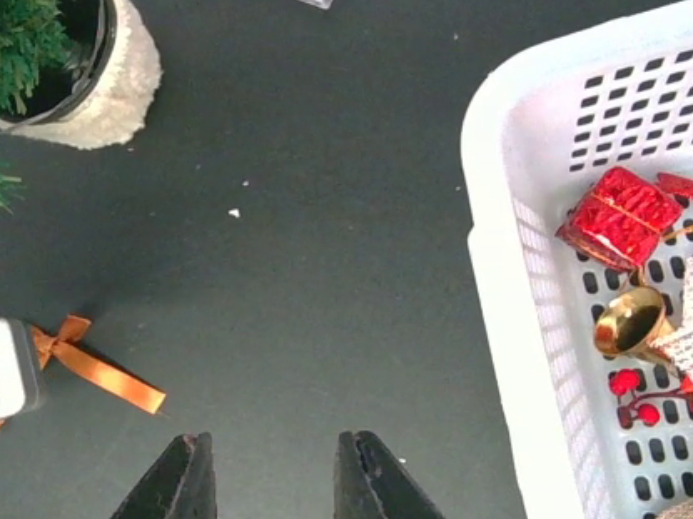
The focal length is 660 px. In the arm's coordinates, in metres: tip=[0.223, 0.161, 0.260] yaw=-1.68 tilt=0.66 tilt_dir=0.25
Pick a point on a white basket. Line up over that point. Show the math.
White basket: at (683, 87)
Going straight down, the gripper lands at: (404, 381)
Error right in the image ≈ 0.116 m
Error up in the image ≈ 0.116 m
Image right, in the arm's axes = (cos(yaw), sin(yaw)) = (cos(-1.68), sin(-1.68)) = (-0.109, -0.994)
Image up, in the arm's axes = (-sin(yaw), cos(yaw)) = (0.994, -0.109)
Move = error right × image right + error up × image up = 0.116 × (-0.109, -0.994) + 0.116 × (0.994, -0.109) = (0.103, -0.128) m
Goal = tip + move = (0.223, 0.161) + (0.103, -0.128) = (0.326, 0.033) m
Length of the move = √(0.103² + (-0.128)²) = 0.164 m
Lined up before moving (within 0.02 m)? 0.164 ≥ 0.02, so no
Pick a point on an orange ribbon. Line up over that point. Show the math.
Orange ribbon: at (112, 379)
Going straight down, the gripper lands at: (404, 381)
Error right in the image ≈ -0.167 m
Error up in the image ≈ -0.001 m
Image right, in the arm's axes = (cos(yaw), sin(yaw)) = (cos(-1.68), sin(-1.68)) = (-0.109, -0.994)
Image up, in the arm's axes = (-sin(yaw), cos(yaw)) = (0.994, -0.109)
Move = error right × image right + error up × image up = -0.167 × (-0.109, -0.994) + (-0.001) × (0.994, -0.109) = (0.017, 0.166) m
Goal = tip + move = (0.223, 0.161) + (0.017, 0.166) = (0.240, 0.327) m
Length of the move = √(0.017² + 0.166²) = 0.167 m
Lined up before moving (within 0.02 m)? 0.167 ≥ 0.02, so no
